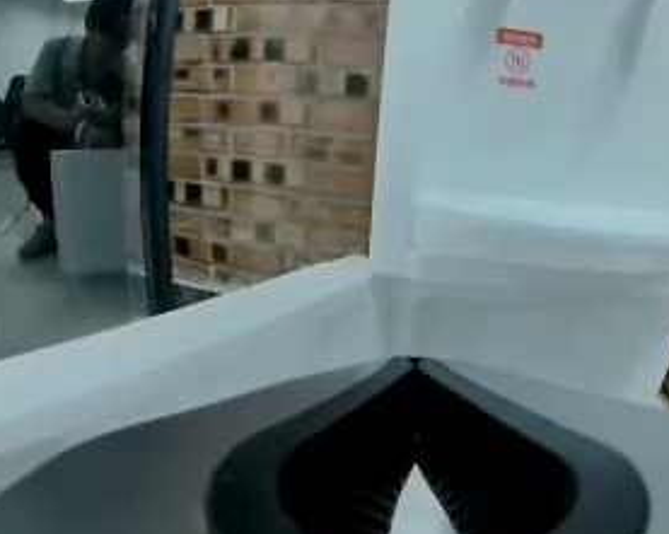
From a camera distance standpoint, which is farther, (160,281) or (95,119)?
(160,281)

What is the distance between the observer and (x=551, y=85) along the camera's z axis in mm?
205

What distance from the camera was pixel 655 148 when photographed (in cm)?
20.0

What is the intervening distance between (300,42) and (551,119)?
0.539 metres

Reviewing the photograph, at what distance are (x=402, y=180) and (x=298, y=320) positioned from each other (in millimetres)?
109

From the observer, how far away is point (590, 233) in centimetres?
18.9

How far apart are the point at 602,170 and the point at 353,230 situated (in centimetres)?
51.0

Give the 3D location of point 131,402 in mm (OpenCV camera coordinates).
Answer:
(-89, 61, 157)

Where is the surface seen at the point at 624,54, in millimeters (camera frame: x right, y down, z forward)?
(210, -148, 181)

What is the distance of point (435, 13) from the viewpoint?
192 millimetres

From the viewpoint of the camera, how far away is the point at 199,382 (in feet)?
0.590

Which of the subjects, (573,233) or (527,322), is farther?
(527,322)

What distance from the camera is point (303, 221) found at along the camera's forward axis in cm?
72.5

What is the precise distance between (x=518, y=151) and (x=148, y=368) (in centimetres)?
25.8

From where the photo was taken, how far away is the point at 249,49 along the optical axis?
0.625m

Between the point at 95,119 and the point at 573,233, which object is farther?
the point at 95,119

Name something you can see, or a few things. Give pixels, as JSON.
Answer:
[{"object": "black-framed glass door", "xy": [35, 47]}]

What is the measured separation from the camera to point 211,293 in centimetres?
84.3
